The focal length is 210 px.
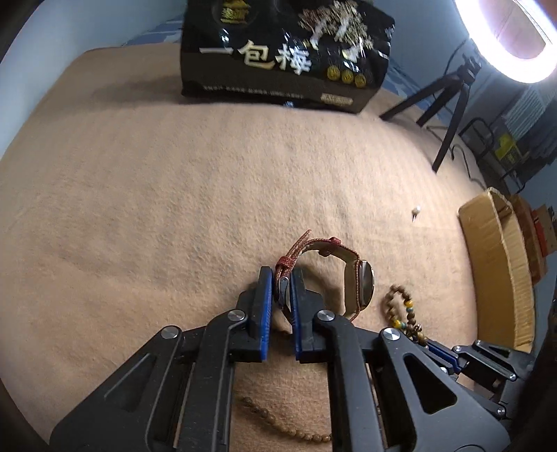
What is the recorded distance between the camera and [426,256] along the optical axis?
6.92 inches

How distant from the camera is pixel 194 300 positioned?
4.41 inches

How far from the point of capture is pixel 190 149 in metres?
0.159

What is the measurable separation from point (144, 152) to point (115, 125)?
0.201ft

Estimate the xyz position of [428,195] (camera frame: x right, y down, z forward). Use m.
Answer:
(0.190, -0.031, 0.224)

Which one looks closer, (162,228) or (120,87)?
(162,228)

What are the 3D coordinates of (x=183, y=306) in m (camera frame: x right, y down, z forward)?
(-0.055, 0.051, 0.108)

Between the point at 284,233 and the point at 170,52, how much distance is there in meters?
0.344

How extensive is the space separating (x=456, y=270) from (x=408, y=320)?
0.112 metres

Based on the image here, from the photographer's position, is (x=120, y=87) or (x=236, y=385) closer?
(x=236, y=385)

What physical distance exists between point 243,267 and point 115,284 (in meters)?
0.086

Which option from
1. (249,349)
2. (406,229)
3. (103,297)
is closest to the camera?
(249,349)

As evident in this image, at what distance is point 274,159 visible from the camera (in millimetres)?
177

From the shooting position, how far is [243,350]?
6.4 centimetres

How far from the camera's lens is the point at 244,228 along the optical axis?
0.141 metres

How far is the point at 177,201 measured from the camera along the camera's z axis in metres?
0.136

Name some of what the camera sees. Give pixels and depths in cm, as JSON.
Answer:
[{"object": "watch", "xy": [362, 290], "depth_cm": 11.3}, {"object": "tan blanket", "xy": [173, 208], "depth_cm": 13.4}]

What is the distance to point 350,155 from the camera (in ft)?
0.685
